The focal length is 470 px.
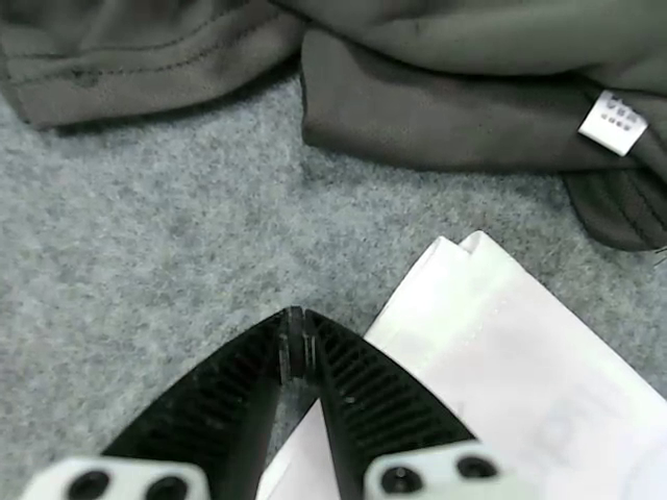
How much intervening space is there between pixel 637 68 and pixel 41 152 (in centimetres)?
16.1

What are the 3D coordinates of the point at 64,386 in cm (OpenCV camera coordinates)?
(-7.2, 4.0, 13.3)

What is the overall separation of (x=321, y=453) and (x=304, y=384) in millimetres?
20

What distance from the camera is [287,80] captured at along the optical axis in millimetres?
141

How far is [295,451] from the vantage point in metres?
0.138

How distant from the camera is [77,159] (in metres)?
0.133

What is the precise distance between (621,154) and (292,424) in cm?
11.8

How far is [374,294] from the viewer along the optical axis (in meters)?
0.144

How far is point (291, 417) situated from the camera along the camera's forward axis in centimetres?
14.0

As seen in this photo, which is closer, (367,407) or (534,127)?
(367,407)

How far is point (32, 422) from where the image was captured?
0.132 m

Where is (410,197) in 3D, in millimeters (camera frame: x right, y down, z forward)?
(27, -14, 146)

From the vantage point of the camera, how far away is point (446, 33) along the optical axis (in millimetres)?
122

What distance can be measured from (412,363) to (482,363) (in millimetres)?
21

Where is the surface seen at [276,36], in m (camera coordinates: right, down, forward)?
(-0.012, -0.056, 0.130)

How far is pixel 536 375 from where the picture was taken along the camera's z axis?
0.474 feet

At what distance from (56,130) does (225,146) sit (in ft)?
0.151

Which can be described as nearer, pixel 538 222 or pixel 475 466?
pixel 475 466

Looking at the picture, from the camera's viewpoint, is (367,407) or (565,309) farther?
(565,309)

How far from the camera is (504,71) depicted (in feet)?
0.413

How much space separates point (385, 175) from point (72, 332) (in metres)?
0.101
